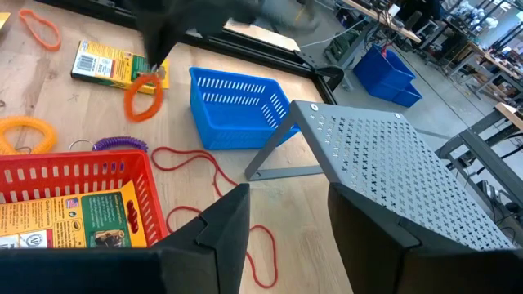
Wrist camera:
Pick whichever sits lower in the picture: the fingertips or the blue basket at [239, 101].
The fingertips.
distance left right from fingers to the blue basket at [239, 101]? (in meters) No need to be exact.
left by 0.05
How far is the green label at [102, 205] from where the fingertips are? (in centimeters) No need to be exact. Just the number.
21
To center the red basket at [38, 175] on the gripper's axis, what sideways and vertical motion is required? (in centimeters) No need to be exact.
left by 19 and down by 4
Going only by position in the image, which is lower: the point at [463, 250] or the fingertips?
The point at [463, 250].
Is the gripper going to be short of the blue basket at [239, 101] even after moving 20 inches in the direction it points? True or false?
False.
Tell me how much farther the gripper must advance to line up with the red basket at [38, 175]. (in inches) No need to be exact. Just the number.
4
